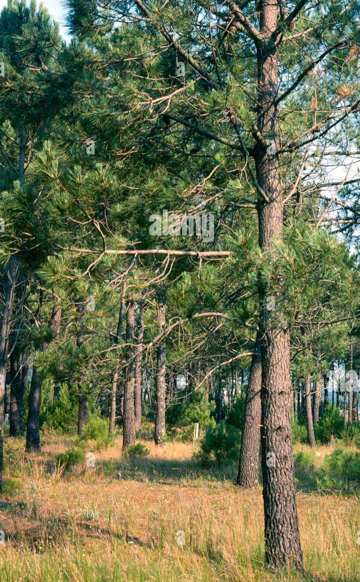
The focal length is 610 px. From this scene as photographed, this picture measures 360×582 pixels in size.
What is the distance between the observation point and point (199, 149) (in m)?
6.36

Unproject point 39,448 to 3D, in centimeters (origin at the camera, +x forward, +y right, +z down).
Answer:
(1469, -333, 373)

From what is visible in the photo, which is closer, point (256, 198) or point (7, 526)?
point (256, 198)

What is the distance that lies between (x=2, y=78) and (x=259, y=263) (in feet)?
11.8

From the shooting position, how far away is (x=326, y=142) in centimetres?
641

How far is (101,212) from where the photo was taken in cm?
531

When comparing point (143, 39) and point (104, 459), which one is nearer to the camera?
point (143, 39)

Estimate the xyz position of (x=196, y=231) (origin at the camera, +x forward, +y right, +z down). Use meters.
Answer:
(5.87, 0.16, -0.58)

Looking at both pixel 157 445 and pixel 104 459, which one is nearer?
pixel 104 459

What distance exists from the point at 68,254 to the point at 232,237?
4.59ft

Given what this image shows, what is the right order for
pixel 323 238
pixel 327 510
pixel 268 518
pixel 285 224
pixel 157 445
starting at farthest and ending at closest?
pixel 157 445
pixel 327 510
pixel 285 224
pixel 268 518
pixel 323 238

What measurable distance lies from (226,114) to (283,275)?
69.1 inches

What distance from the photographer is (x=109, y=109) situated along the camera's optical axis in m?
5.50

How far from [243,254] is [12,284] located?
5.97 metres

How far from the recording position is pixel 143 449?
15.1 metres

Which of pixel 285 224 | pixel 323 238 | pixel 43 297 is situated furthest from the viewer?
pixel 43 297

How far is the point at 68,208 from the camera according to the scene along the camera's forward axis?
4.79 m

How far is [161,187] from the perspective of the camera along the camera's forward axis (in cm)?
575

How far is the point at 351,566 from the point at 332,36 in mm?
4774

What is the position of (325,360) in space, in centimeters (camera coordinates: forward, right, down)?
(2288, 542, 256)

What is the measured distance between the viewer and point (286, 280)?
469cm

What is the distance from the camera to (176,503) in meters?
9.17

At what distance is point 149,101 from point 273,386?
2765 mm
